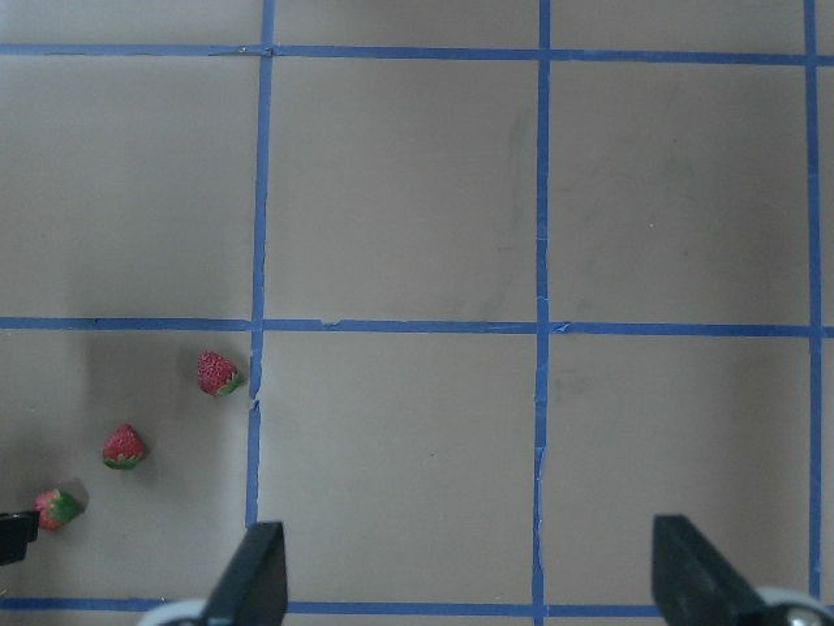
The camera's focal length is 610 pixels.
**Question:** What's the horizontal offset of the small red strawberry near [218, 378] from the tool tip in this view, in m?
**Answer:** Lining my fingers up with the small red strawberry near [218, 378] takes a sideways move of 0.177 metres left.

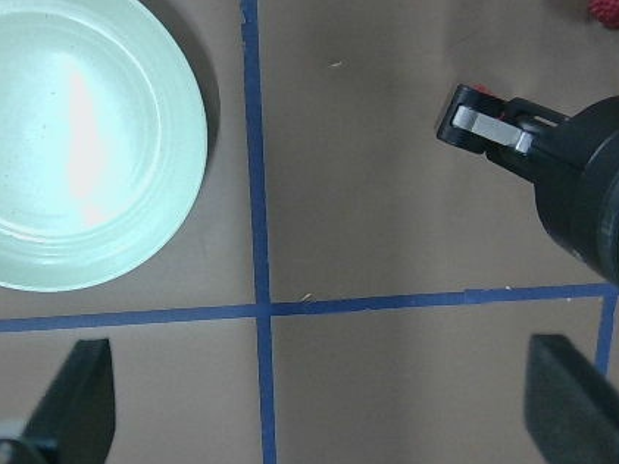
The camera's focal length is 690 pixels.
**Question:** What's the horizontal offset of the small red strawberry near [615, 2] from the tool tip in this view, in m?
**Answer:** Lining my fingers up with the small red strawberry near [615, 2] takes a sideways move of 0.176 metres right.

